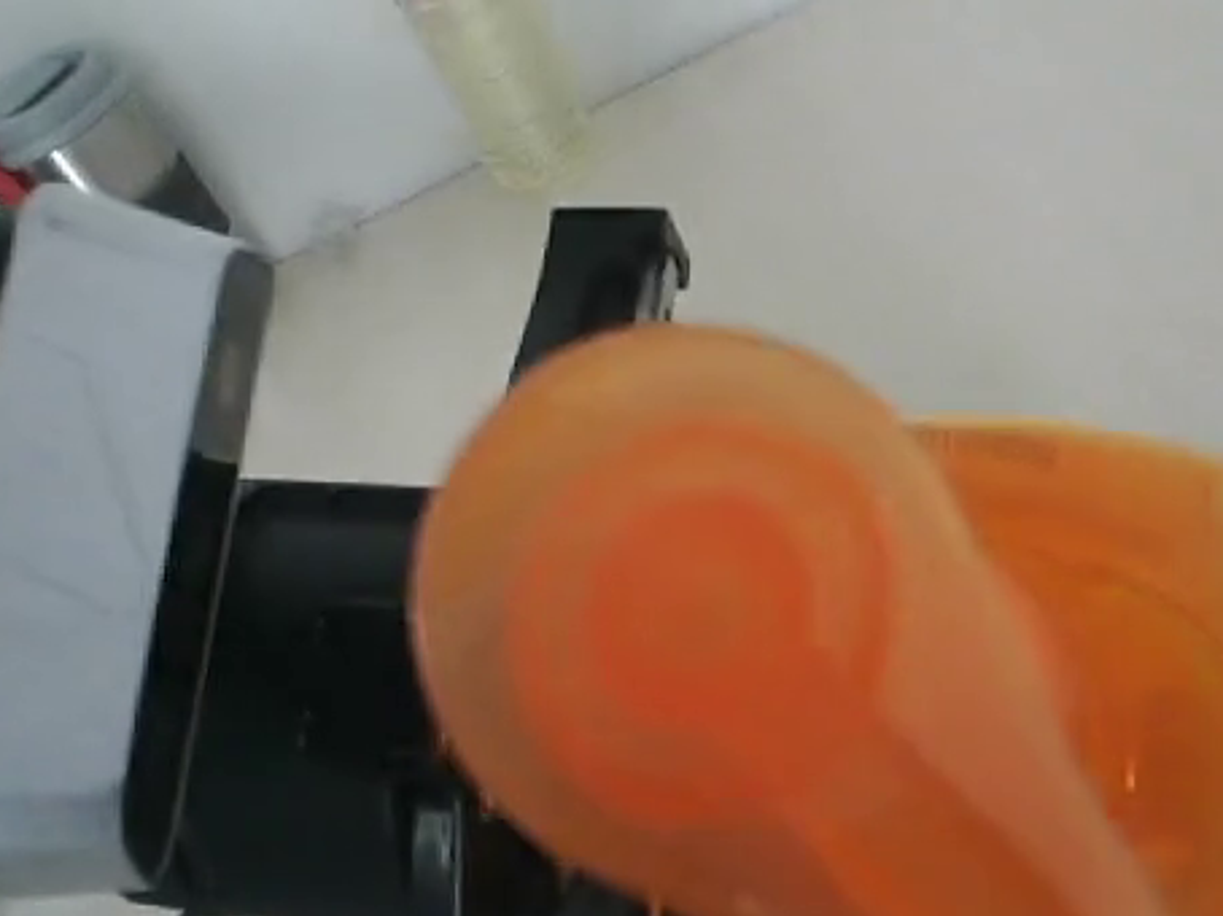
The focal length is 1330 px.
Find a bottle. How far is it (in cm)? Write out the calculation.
Pixel: (499, 55)
Edge pixels: (458, 102), (558, 48)
Apparent size = sqrt((558 - 458)^2 + (102 - 48)^2) = 114 px
Physical size ≈ 5.9 cm
Depth = focal length * physical size / apparent size = 1330 * 5.9 / 114 = 68.8 cm
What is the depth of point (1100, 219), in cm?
54.9
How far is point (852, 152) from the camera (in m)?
0.666
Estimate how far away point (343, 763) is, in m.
0.173
